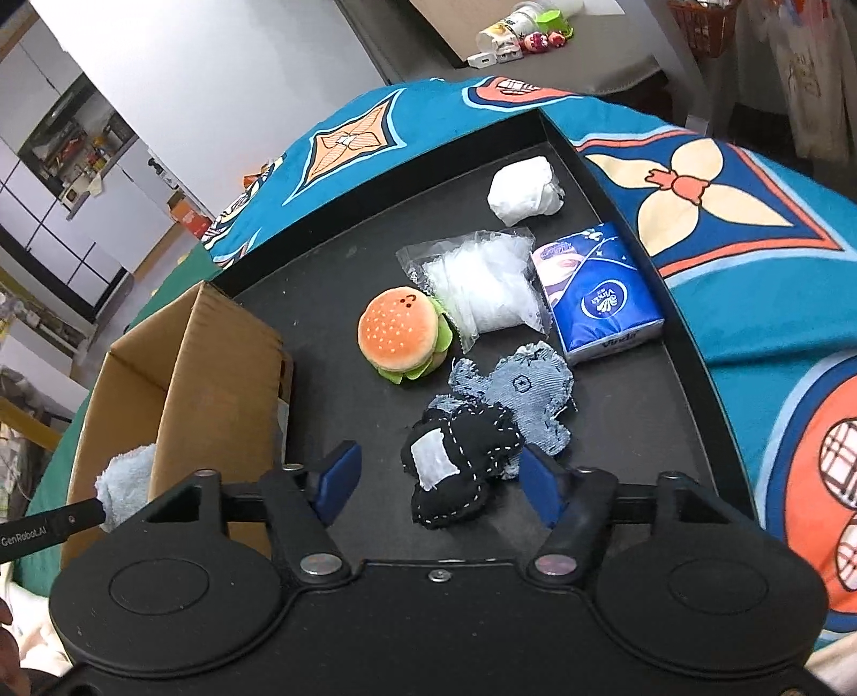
The estimated distance from the small blue carton at <605, 310> to the grey plush toy at <531, 383> is 4.8 centimetres.
Measured across, the plush burger comes to 4.8 centimetres.
